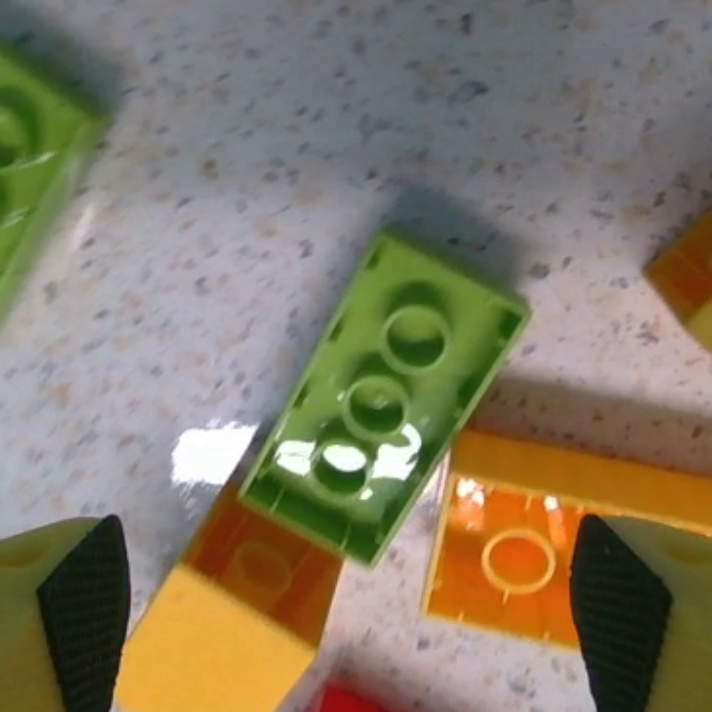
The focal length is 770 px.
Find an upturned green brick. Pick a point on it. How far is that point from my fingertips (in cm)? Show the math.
Where the fingertips would meet: at (349, 556), depth ≈ 9.3 cm
Upturned green brick: at (385, 396), depth ≈ 15.0 cm
Forward = object depth - fingertip depth = 15.0 - 9.3 = 5.7 cm
Right of the fingertips ≈ 0.8 cm
Down from the fingertips ≈ -1.0 cm
Total distance = sqrt(forward^2 + right^2 + down^2) = sqrt(5.7^2 + 0.8^2 + (-1.0)^2) = 5.8 cm
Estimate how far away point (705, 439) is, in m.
0.149
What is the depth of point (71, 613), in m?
0.076
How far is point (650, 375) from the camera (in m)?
0.148
